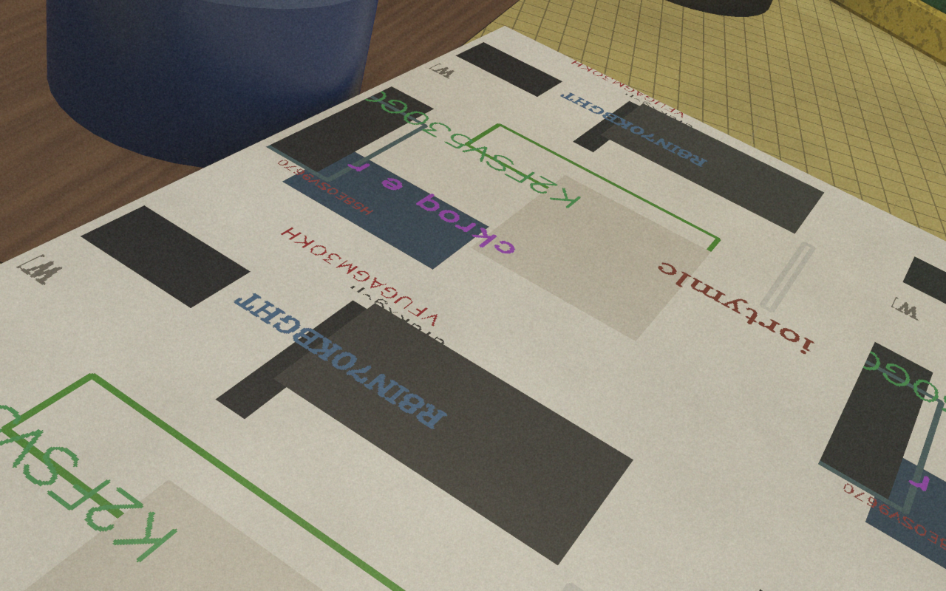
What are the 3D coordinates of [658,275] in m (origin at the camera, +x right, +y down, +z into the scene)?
(0.039, -0.004, 0.215)

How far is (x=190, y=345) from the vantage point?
0.542 ft

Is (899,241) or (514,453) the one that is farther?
(899,241)

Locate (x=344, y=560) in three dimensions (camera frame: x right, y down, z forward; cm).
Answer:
(-1.8, 3.6, 14.0)

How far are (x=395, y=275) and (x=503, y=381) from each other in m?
0.031

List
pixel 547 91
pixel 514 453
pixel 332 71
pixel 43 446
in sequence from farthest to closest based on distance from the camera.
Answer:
1. pixel 547 91
2. pixel 332 71
3. pixel 514 453
4. pixel 43 446

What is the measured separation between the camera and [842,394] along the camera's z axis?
19.8cm

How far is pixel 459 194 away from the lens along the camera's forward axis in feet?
0.723

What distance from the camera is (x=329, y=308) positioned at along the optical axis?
18.1cm

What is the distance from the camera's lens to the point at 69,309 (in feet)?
0.541

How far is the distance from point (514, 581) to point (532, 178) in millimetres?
112

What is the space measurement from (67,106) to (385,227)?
0.087 m

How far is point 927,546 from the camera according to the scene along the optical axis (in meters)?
0.171

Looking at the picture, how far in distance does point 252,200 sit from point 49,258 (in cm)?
4.1

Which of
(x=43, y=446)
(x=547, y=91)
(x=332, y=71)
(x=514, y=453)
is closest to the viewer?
(x=43, y=446)

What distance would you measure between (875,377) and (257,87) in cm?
14.3

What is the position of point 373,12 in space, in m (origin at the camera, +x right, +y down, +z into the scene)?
(-0.024, -0.067, 0.243)

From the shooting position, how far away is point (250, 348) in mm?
168

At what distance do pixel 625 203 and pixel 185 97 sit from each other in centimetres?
10.0

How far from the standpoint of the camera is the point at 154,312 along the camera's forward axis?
0.169 meters

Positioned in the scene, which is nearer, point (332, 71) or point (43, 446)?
point (43, 446)

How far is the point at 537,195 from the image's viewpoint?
0.749 feet
